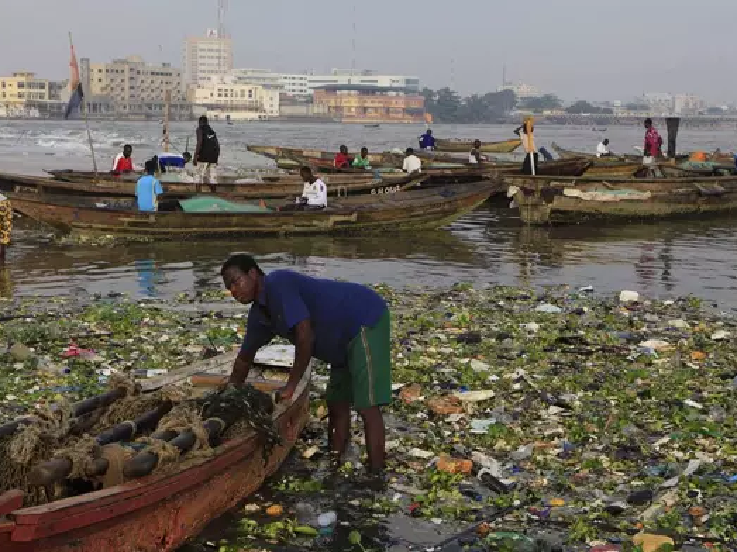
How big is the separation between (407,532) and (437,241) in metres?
12.9

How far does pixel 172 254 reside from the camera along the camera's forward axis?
15.4 m

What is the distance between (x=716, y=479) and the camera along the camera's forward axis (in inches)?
222

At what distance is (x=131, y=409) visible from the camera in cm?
544

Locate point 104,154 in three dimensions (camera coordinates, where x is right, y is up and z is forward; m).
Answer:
(-13.70, 6.34, 49.06)

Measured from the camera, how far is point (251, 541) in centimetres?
498

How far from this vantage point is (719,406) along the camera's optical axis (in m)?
6.90

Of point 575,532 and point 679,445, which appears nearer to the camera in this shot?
point 575,532

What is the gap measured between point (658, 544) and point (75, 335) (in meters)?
5.82

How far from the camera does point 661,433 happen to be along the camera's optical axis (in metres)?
6.47

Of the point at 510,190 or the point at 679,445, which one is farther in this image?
the point at 510,190

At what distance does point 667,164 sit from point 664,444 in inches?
805

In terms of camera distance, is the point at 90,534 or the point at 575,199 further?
the point at 575,199

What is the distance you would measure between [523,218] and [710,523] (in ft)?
49.2

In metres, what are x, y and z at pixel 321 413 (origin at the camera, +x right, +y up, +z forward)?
(-0.34, -1.00, 6.87)

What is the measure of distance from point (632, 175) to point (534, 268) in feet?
35.8

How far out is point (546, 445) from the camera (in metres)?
6.23

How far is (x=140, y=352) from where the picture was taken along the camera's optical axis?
27.1ft

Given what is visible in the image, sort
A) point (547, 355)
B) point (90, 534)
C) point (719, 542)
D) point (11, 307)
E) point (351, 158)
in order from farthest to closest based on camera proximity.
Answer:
1. point (351, 158)
2. point (11, 307)
3. point (547, 355)
4. point (719, 542)
5. point (90, 534)

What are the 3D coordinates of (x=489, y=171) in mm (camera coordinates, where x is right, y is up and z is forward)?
(2936, 2544, 22793)

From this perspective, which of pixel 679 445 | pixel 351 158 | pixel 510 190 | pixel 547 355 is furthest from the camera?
pixel 351 158

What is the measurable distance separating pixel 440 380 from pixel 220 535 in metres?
2.92

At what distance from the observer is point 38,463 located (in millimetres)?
4229
